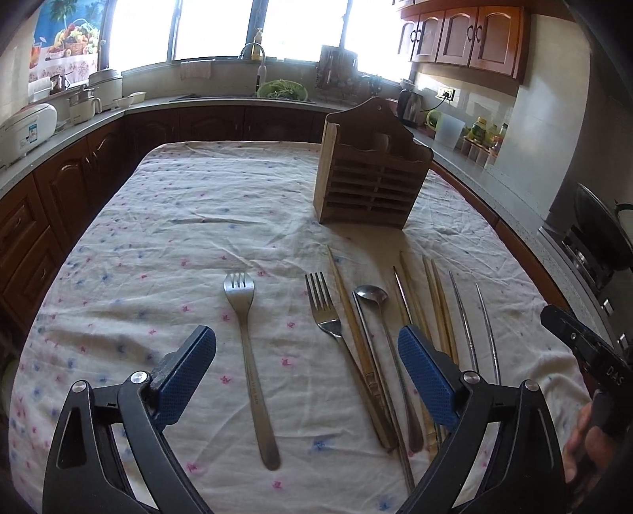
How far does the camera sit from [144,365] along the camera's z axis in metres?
0.153

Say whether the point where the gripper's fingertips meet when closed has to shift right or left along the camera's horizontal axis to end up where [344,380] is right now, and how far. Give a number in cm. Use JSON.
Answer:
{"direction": "right", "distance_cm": 3.2}

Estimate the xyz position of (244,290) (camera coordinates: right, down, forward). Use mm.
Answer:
(-55, 28, 216)

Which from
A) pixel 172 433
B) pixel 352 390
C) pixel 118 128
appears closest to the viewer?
pixel 172 433

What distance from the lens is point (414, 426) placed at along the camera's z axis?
0.490 ft

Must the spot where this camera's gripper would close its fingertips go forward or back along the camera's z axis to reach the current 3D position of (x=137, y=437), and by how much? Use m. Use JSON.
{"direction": "back", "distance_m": 0.092}

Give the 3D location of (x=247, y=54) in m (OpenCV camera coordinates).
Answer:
(-0.382, -1.382, 1.183)

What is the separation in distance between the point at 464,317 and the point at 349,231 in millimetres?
193

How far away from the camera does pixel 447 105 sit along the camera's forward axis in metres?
1.192

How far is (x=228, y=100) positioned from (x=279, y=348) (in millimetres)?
1206

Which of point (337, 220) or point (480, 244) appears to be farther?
point (480, 244)

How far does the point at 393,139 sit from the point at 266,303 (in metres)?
0.293

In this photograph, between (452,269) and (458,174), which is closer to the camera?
(452,269)

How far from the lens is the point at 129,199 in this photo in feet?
1.053

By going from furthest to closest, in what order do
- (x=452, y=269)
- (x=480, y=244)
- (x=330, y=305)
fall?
(x=480, y=244) > (x=452, y=269) > (x=330, y=305)

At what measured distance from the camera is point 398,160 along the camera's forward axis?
28.3 centimetres

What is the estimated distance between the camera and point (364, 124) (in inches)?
11.79

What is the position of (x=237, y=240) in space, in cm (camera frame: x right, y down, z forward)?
(-8.0, -2.2, 28.2)

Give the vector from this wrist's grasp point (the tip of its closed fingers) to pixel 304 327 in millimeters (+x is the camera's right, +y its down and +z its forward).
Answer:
(0, 26, 80)

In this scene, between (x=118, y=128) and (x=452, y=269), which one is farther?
(x=118, y=128)

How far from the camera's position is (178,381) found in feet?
0.229

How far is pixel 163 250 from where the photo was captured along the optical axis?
24.9 cm

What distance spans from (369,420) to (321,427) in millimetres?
38

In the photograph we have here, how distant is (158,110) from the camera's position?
925 millimetres

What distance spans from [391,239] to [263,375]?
0.835 ft

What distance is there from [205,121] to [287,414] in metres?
1.298

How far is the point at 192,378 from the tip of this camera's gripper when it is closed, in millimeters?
68
